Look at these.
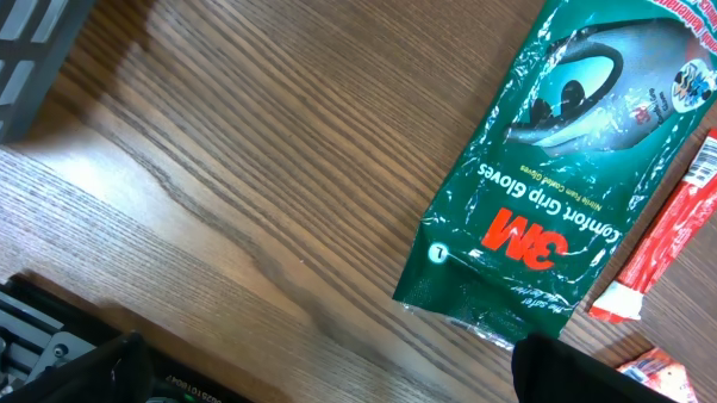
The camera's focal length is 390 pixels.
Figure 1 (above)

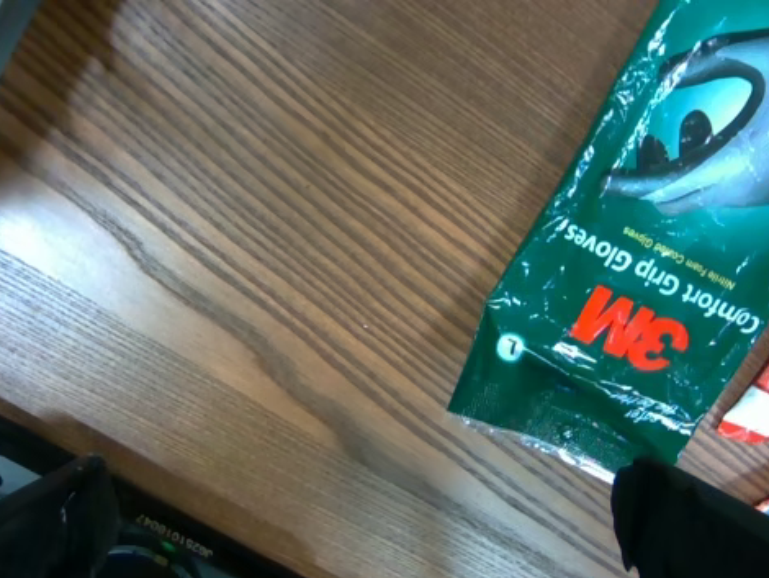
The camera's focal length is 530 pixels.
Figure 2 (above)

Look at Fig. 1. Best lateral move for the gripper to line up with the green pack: right.
